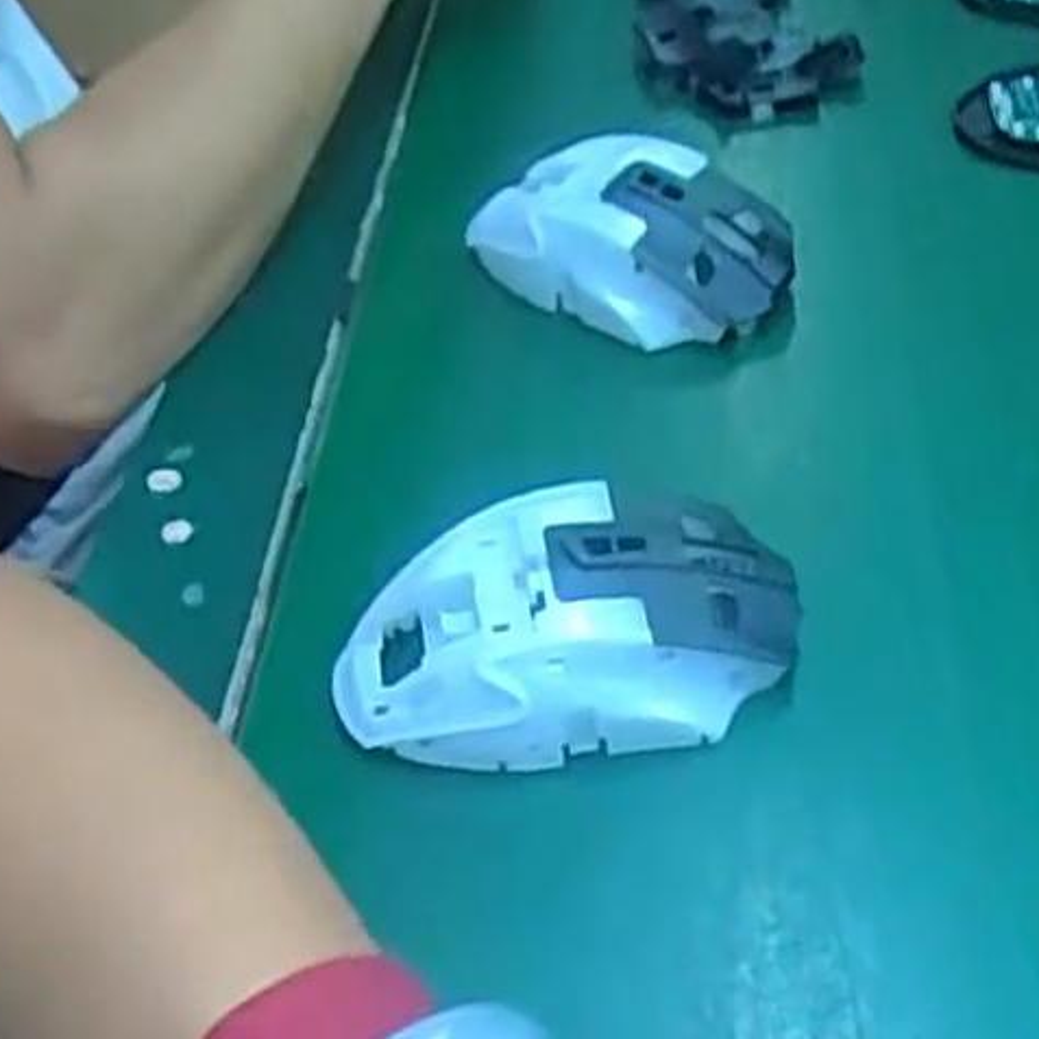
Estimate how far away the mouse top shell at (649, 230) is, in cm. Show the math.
Endpoints: (501, 188), (781, 303)
True size: about 10.2 cm
Size in the image = sqrt((781 - 501)^2 + (303 - 188)^2) = 303 px
Focal length: about 1490 px
Distance = focal length * true size / size in the image = 1490 * 10.2 / 303 = 50.2 cm
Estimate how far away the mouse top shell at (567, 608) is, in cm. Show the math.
Endpoints: (331, 670), (799, 599)
True size: about 12.0 cm
Size in the image = sqrt((799 - 331)^2 + (670 - 599)^2) = 473 px
Distance = focal length * true size / size in the image = 1490 * 12.0 / 473 = 37.8 cm
